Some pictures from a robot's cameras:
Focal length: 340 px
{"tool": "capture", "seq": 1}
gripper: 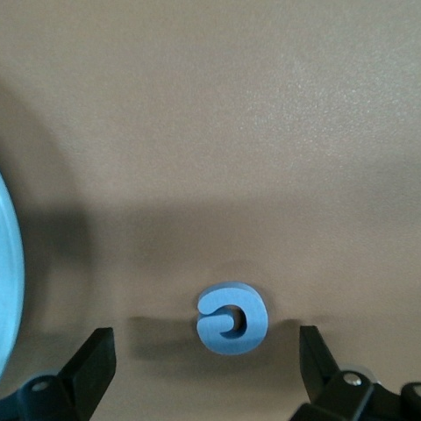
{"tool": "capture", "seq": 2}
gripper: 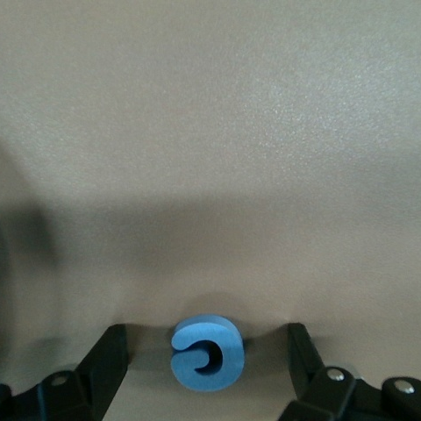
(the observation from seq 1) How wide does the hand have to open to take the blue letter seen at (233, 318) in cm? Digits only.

3.1

